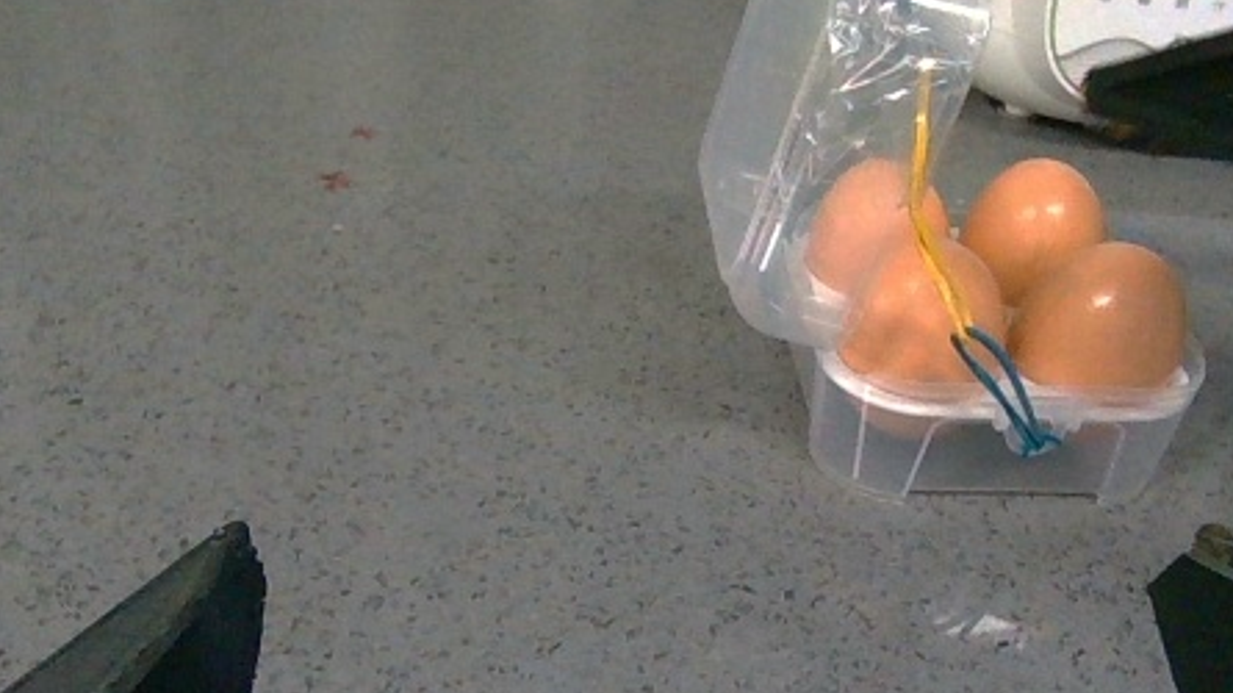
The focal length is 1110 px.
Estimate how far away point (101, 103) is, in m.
0.486
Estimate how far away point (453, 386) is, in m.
0.315
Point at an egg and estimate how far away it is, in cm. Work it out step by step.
Pixel: (1104, 322)
Edges: (1098, 245), (1098, 386)
Apparent size = 386 - 245 = 141 px
Actual size ~ 3.5 cm
Depth = focal length * actual size / apparent size = 1110 * 3.5 / 141 = 27.6 cm
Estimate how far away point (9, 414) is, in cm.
29.5
